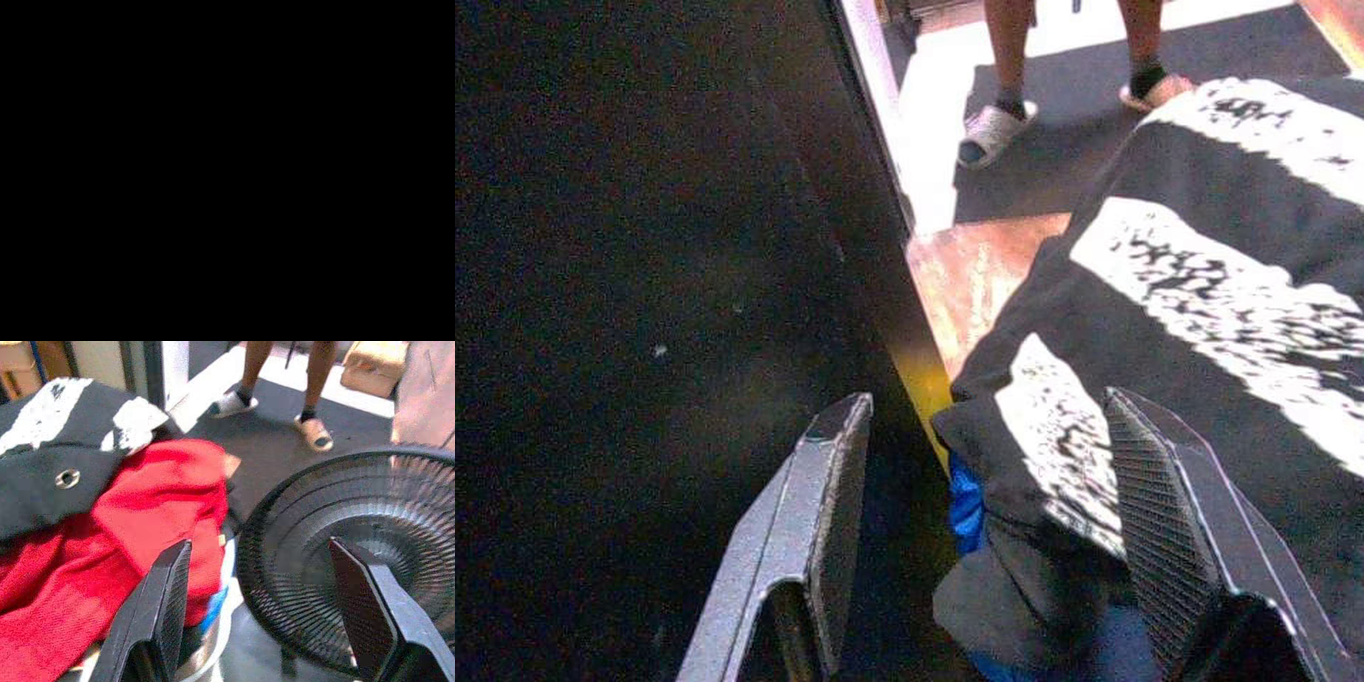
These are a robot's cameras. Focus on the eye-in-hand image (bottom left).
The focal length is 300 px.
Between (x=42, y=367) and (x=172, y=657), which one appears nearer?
(x=172, y=657)

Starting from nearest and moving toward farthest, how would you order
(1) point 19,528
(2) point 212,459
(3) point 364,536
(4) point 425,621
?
(4) point 425,621
(1) point 19,528
(2) point 212,459
(3) point 364,536

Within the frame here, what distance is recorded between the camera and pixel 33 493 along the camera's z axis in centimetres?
16.6

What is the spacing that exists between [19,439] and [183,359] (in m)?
1.014

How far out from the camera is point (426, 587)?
0.332 metres

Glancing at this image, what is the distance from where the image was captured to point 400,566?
32.8 centimetres

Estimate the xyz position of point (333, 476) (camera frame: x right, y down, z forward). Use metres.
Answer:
(0.108, -0.036, 0.298)

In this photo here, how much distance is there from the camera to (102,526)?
0.585 ft

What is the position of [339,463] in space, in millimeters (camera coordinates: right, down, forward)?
(109, -48, 284)

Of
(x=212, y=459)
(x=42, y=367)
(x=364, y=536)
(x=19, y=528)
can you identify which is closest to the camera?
(x=19, y=528)

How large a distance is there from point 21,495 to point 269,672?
0.653 m

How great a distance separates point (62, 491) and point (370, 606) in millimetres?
168

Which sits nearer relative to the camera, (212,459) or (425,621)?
(425,621)

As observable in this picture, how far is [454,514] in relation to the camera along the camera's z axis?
28.6 centimetres

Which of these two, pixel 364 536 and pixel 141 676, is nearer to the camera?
pixel 141 676

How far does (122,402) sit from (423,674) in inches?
9.81

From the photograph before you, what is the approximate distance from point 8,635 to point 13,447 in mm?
108

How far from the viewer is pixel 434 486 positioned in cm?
27.6

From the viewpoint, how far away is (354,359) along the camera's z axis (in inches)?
54.11

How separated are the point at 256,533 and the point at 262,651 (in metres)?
0.441

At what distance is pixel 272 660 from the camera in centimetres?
67.3

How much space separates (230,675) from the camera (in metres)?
0.649

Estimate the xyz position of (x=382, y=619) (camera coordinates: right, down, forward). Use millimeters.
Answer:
(38, 27, 72)
